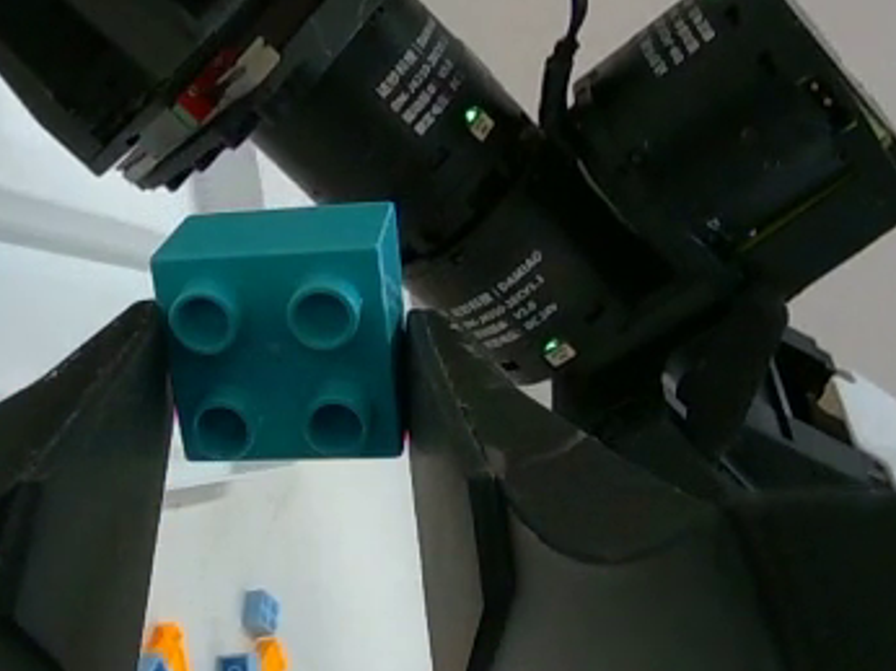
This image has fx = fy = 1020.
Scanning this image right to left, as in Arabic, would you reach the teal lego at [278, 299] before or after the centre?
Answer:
After
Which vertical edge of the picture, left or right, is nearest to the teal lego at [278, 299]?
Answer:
Left
